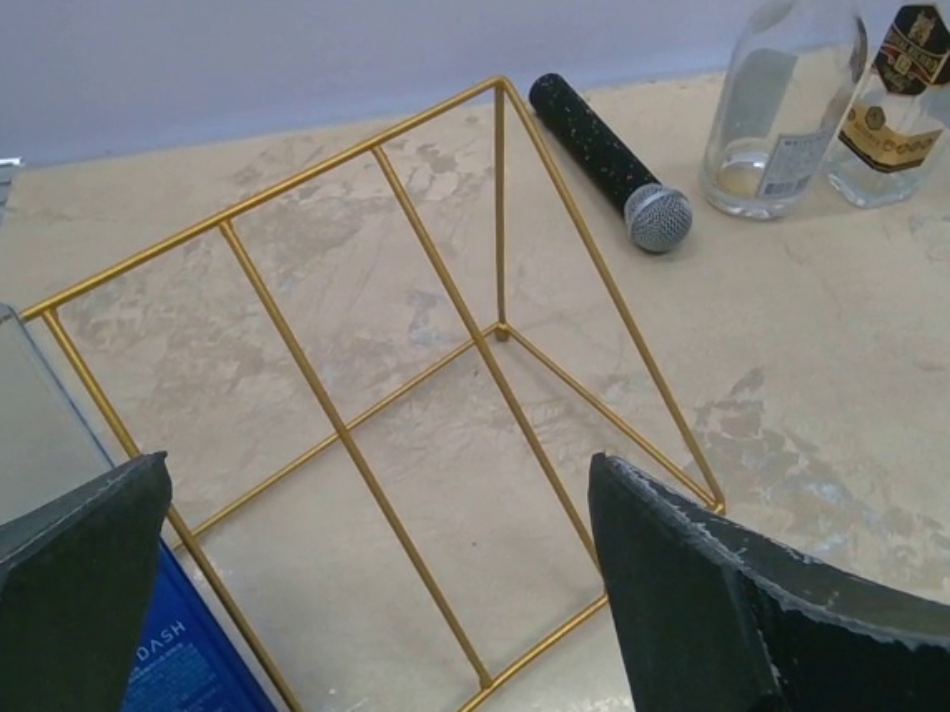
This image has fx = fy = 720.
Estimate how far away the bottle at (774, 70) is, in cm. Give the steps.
Actual span: about 9.2 cm
Edges: (734, 53), (849, 102)
Apparent span = sqrt((849 - 734)^2 + (102 - 53)^2) = 125 px
Distance = focal length * actual span / apparent span = 720 * 9.2 / 125 = 53.0 cm
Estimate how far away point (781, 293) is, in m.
0.552
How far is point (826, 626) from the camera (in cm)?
6.5
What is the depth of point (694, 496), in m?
0.450
